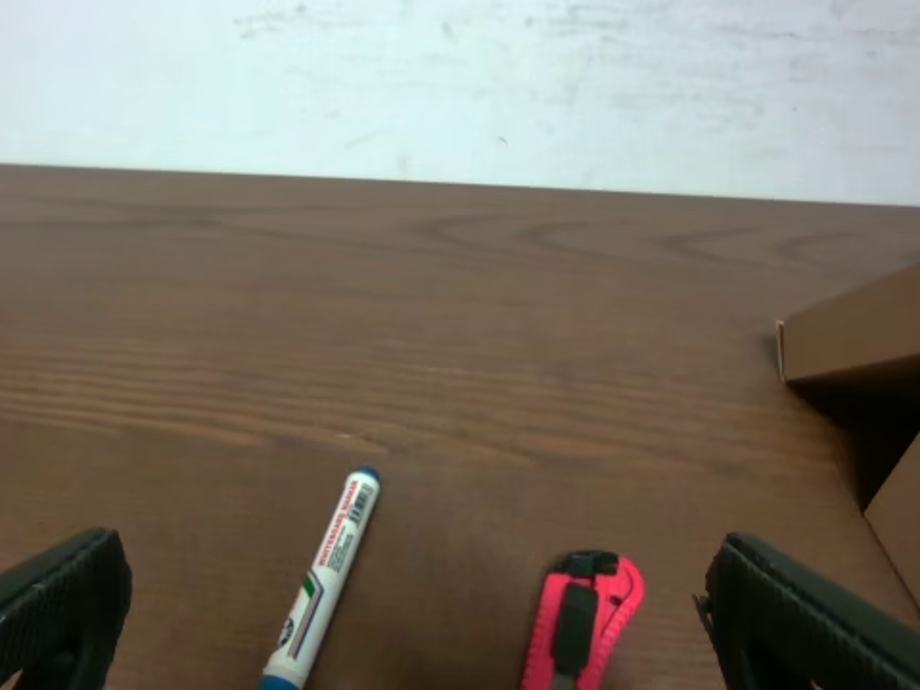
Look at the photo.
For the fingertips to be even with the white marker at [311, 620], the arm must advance 0.090 metres.
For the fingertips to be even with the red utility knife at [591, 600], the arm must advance 0.099 metres.
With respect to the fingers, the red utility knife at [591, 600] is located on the right.
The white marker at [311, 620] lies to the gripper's left.
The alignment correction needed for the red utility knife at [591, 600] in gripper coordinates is 0.069 metres to the right and 0.119 metres down.
